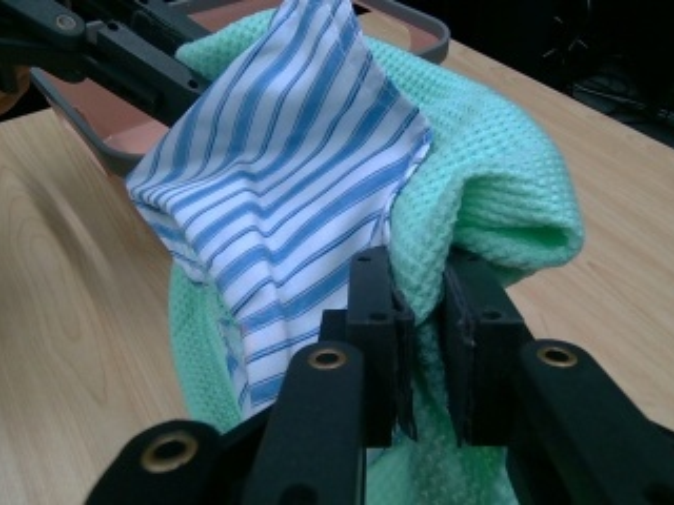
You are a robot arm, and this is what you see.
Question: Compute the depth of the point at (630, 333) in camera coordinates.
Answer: 10.5 inches

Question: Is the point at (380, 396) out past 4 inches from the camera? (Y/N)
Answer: N

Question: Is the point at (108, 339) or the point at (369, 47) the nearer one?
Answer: the point at (369, 47)

